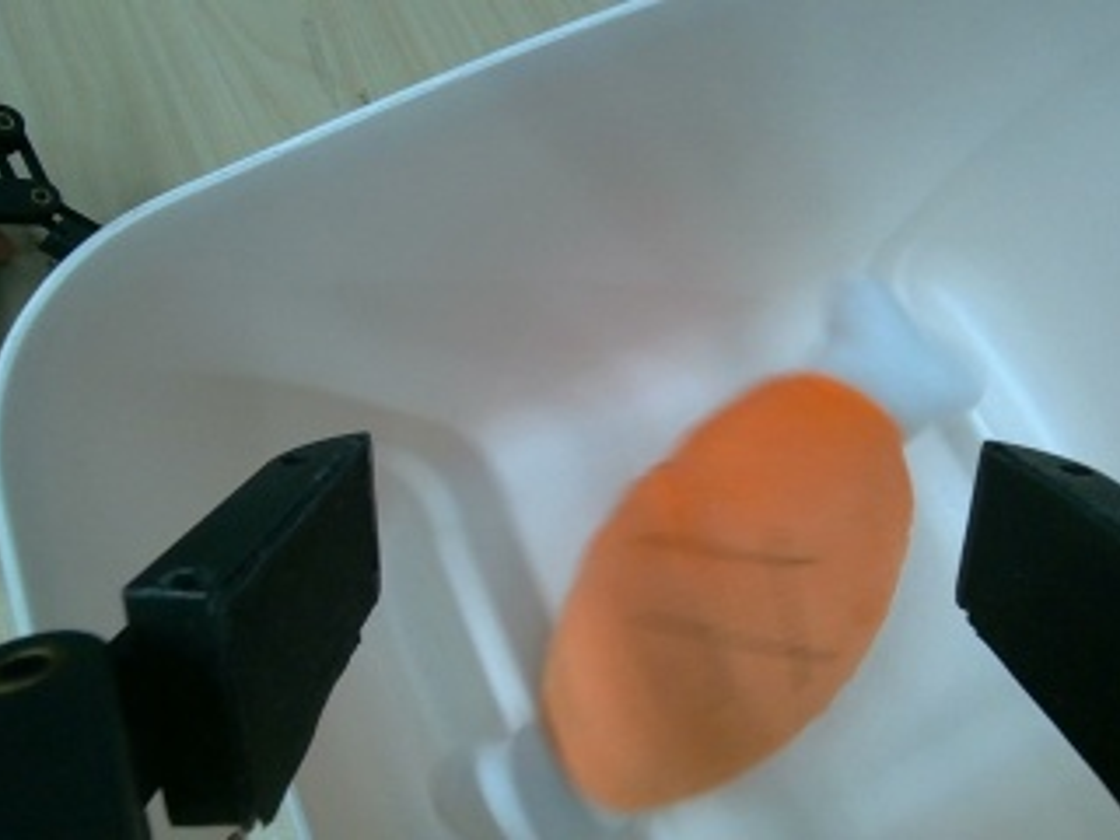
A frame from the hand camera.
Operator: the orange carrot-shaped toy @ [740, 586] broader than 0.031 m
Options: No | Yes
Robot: Yes
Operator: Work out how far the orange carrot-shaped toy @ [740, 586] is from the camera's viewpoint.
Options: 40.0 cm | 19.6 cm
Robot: 19.6 cm
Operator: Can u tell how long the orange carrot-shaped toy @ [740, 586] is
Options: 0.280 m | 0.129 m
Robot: 0.129 m
